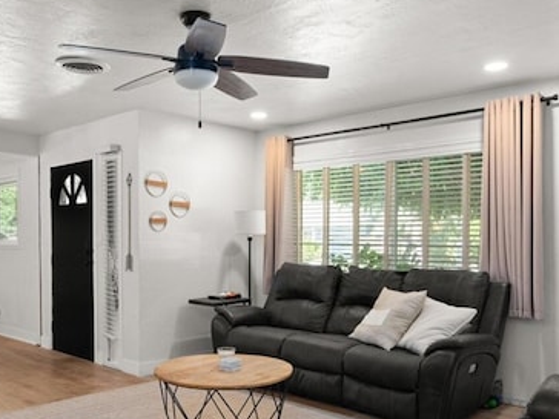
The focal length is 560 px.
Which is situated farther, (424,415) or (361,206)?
(361,206)

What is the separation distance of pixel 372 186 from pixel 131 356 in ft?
9.29

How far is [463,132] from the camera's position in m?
4.82

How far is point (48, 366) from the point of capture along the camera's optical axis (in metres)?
5.40

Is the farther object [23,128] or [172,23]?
[23,128]

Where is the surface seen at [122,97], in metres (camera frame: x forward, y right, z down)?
(4.76, -1.35, -0.95)

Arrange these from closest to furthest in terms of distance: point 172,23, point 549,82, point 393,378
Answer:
point 172,23 < point 393,378 < point 549,82

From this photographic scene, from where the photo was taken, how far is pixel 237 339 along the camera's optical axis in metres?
4.69

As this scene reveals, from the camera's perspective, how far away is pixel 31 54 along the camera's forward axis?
3.59 metres

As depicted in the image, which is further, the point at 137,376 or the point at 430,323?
the point at 137,376

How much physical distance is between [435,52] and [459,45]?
0.58 feet

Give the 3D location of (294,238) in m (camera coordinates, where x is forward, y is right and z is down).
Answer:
(5.88, 0.15, 0.32)

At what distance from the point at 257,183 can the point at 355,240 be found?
1466mm

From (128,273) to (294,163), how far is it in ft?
6.81

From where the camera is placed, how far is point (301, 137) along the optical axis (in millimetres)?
5884

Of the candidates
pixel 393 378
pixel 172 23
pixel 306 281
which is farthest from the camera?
pixel 306 281

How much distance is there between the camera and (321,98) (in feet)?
16.1

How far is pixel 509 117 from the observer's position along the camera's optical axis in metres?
4.44

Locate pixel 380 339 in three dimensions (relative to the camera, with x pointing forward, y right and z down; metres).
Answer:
(4.09, 0.74, 0.97)

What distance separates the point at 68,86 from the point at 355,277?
2.89m

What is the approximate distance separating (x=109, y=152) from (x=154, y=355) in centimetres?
205

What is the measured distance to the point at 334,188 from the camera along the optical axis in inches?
222

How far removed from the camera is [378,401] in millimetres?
3825
